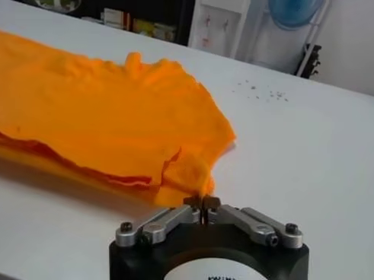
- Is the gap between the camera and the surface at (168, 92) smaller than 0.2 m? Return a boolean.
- false
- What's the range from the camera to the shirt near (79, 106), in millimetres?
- 340 mm
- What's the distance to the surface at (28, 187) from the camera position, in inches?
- 9 in
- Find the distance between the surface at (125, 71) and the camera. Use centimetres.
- 44 cm
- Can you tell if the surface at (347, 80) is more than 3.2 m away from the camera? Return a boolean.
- false
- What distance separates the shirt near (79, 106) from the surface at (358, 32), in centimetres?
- 194 cm
